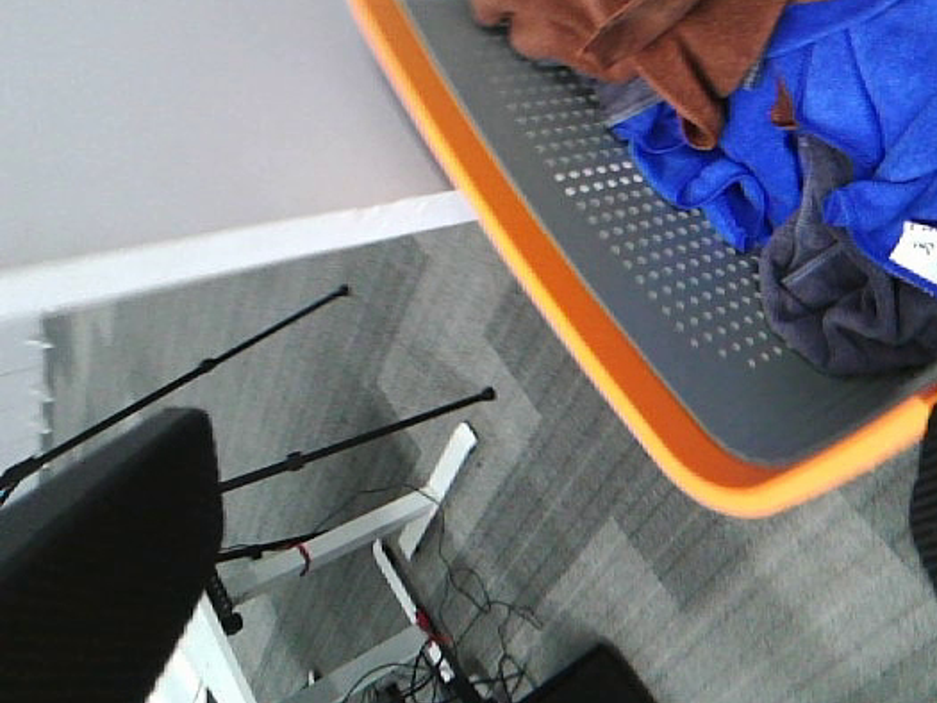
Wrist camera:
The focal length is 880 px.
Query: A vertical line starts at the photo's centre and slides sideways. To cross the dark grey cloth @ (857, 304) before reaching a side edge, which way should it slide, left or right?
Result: right
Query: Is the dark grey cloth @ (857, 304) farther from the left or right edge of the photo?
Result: left
